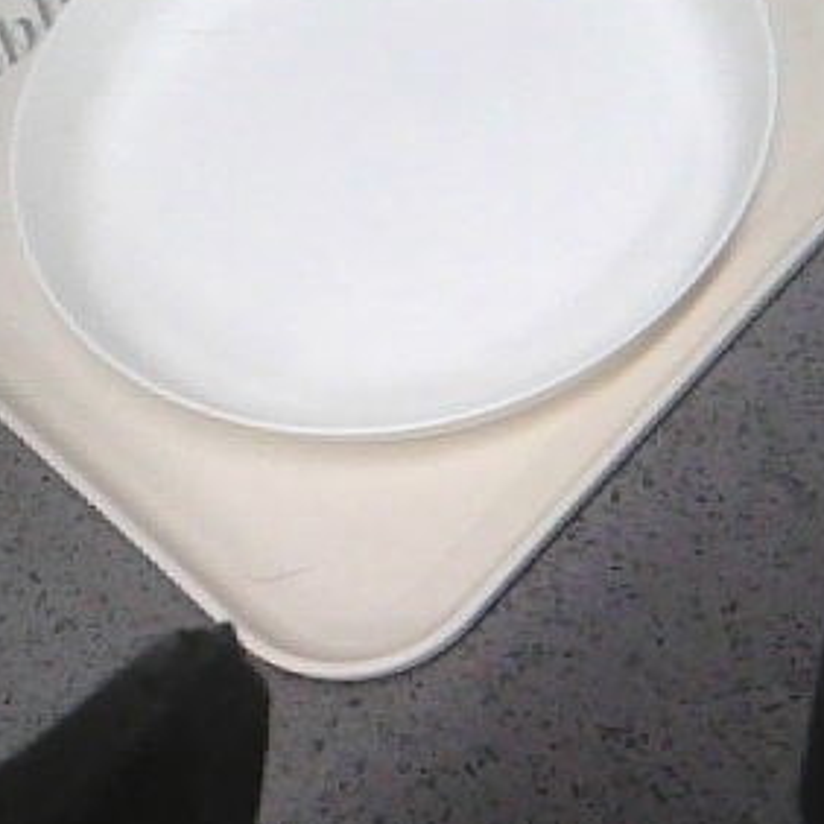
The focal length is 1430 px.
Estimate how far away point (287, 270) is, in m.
0.34
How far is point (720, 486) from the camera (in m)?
0.31
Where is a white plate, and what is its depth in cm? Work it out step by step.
Position in the image: (398, 121)
Edges: (22, 223), (771, 36)
Span in the image = sqrt((771 - 22)**2 + (223 - 36)**2) = 772 px
Physical span ~ 18.4 cm
Distance from the camera = focal length * physical span / span in the image = 1430 * 18.4 / 772 = 34.1 cm
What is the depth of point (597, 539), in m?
0.31
